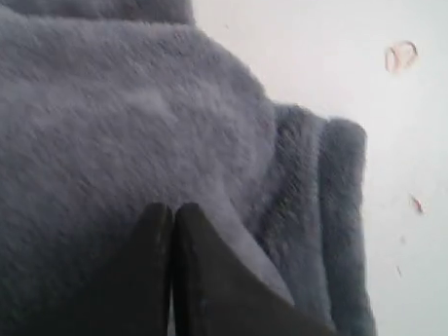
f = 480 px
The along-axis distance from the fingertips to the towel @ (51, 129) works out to 0.037 meters.
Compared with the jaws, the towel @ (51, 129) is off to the left.
